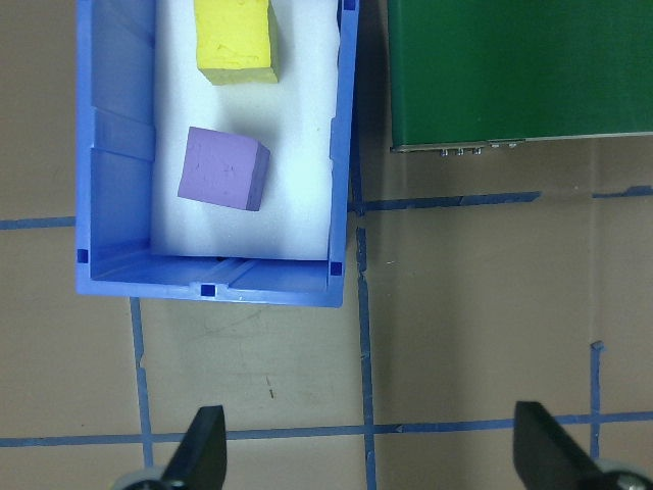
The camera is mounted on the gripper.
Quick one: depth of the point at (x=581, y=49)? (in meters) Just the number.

0.394

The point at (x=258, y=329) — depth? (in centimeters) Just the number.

49.8

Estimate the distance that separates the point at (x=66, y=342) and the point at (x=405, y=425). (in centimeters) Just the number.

37.4

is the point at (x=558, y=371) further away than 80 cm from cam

No

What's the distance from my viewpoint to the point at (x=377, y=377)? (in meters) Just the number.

0.499

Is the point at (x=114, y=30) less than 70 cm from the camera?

Yes

